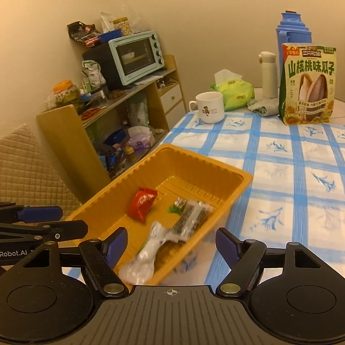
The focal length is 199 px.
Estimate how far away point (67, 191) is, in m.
0.89
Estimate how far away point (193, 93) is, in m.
1.35
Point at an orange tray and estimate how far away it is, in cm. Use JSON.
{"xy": [199, 157], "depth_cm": 36.4}
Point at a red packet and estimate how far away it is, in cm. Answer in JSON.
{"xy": [143, 203], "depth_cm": 35.9}
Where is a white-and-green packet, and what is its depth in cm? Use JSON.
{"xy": [145, 257], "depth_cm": 27.7}
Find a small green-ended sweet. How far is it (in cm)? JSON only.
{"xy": [175, 208], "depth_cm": 36.0}
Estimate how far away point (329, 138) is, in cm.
41.2
